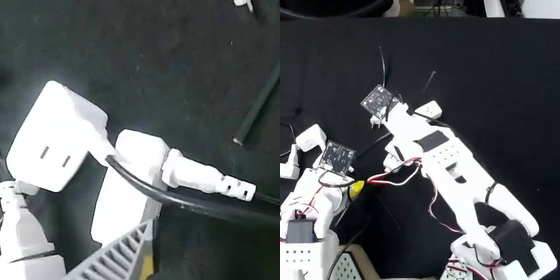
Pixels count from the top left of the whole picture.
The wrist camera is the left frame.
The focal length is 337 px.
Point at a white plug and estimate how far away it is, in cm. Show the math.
Pixel: (203, 179)
Opposite edges: (163, 163), (245, 201)
Span in pixels = √((245 - 163)² + (201 - 163)²) = 90 px
Real span ≈ 4.0 cm
Distance = focal length · real span / span in pixels = 337 · 4.0 / 90 = 15.0 cm
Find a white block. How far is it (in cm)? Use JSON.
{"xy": [125, 189], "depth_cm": 14.1}
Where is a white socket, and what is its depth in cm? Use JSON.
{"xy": [55, 136], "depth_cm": 15.7}
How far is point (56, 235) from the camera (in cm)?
17.4
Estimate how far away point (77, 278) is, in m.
0.093
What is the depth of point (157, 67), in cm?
18.2
